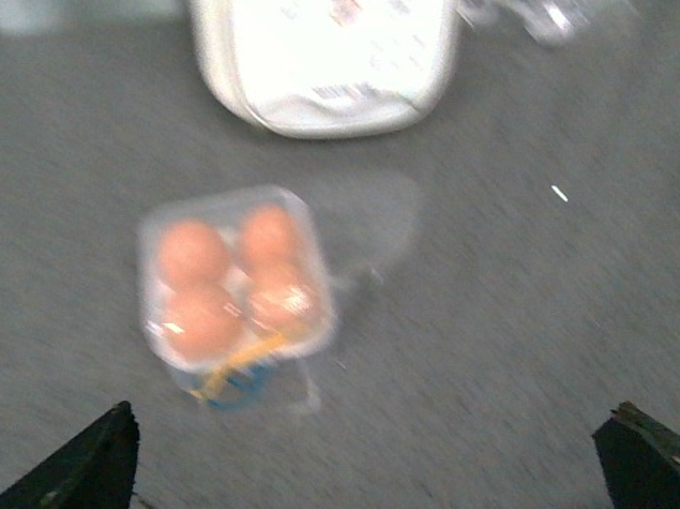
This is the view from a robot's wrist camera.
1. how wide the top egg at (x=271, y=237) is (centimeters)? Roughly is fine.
Probably around 3 cm.
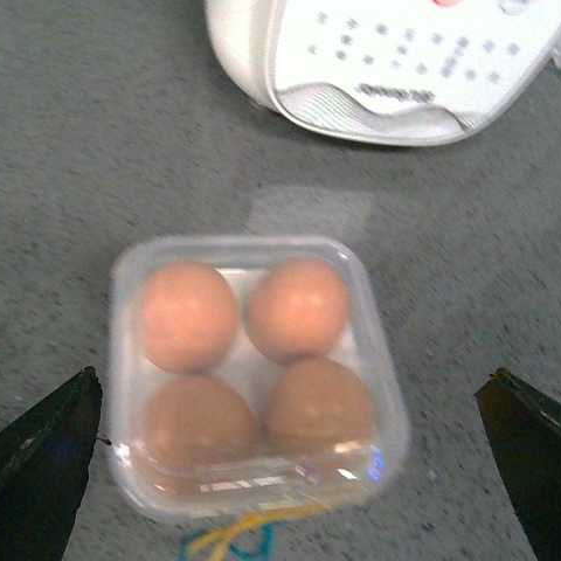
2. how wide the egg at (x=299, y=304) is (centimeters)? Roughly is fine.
Probably around 4 cm.
